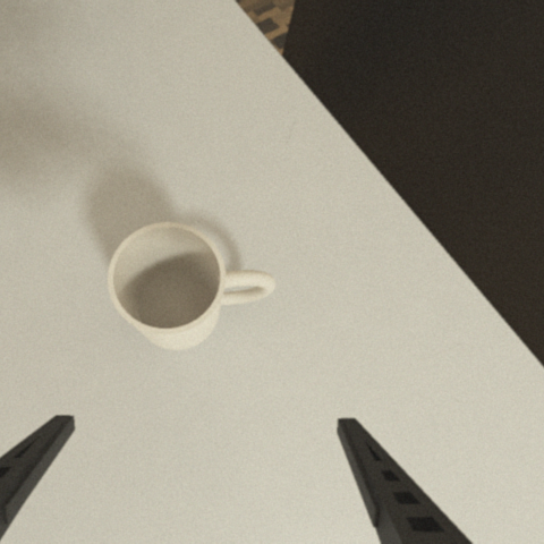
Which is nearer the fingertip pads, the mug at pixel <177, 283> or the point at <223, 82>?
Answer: mug at pixel <177, 283>
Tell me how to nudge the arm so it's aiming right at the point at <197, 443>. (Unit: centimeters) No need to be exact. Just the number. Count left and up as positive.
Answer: (+2, -11)
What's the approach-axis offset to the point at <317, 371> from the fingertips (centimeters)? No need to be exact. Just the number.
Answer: 18
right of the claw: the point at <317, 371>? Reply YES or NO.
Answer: YES
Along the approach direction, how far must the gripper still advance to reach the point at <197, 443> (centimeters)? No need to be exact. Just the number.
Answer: 15
